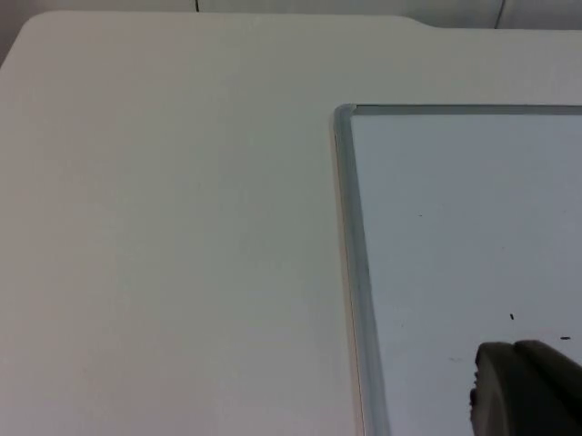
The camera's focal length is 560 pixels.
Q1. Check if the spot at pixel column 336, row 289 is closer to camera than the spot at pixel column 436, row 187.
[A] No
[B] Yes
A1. B

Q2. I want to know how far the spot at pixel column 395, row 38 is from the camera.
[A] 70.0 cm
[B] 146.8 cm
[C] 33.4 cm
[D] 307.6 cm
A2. A

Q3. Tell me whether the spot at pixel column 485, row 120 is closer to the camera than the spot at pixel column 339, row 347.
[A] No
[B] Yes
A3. A

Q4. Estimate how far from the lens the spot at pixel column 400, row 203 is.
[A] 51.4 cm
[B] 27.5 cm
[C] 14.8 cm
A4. A

